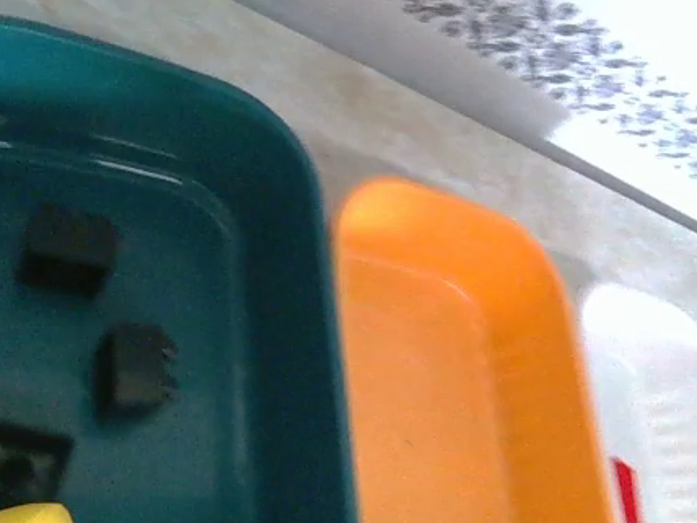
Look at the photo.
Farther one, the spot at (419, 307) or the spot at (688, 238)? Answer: spot at (688, 238)
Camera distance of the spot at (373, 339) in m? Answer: 0.357
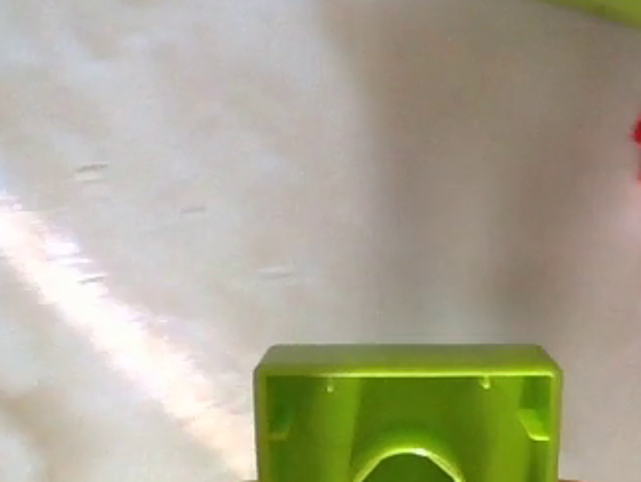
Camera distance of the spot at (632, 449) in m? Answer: 0.105
